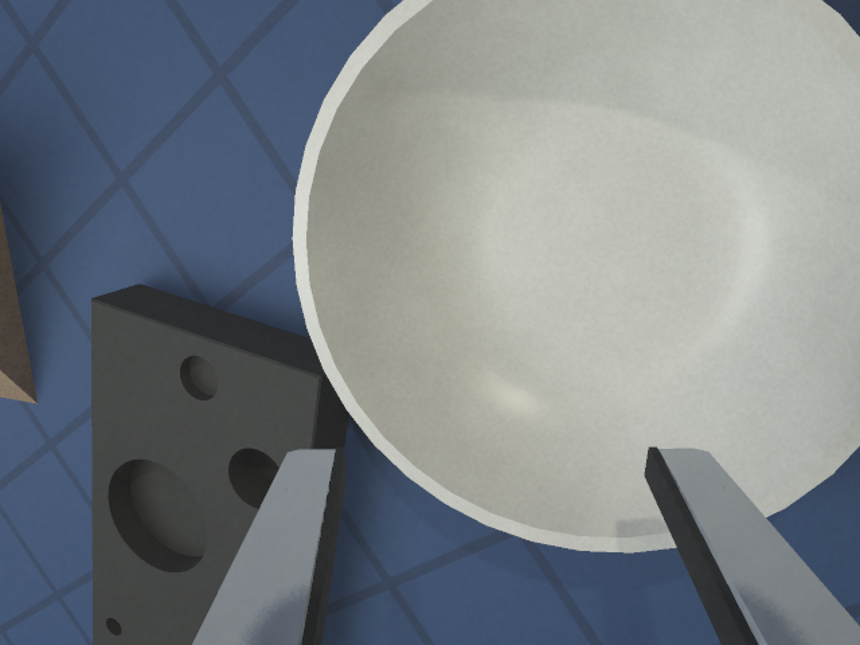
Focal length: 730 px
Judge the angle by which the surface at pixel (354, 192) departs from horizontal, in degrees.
58

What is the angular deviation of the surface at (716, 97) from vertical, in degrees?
50

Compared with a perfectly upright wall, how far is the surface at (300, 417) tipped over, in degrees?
90

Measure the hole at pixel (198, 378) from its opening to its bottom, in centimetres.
0.3

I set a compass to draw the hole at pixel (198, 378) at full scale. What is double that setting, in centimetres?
1.1

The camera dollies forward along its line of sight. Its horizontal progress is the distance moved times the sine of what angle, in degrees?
27

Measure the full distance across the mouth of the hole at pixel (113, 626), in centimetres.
0.6

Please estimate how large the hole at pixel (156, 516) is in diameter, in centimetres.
3.3

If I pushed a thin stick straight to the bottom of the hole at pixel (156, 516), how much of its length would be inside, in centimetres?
0.8

